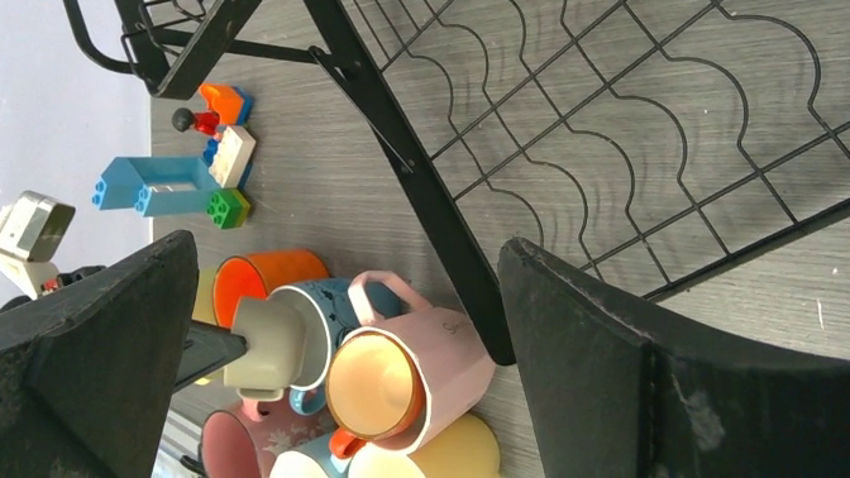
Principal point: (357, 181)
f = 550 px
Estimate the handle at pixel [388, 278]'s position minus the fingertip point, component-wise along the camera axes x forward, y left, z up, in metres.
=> (0.260, -0.026, -0.055)
